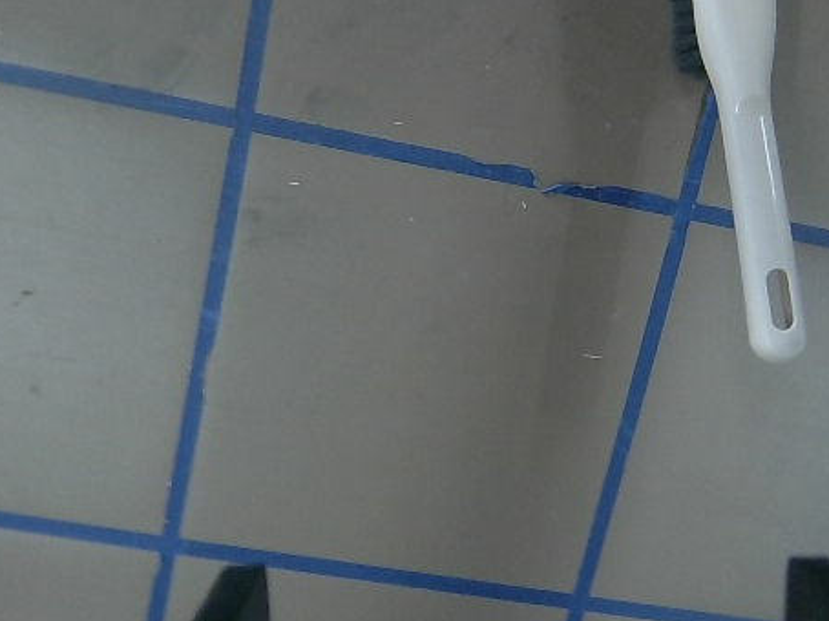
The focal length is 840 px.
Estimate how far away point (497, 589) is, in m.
0.50
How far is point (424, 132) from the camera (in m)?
0.44
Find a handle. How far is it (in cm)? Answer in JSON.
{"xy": [775, 316], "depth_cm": 40.3}
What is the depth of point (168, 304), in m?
0.45
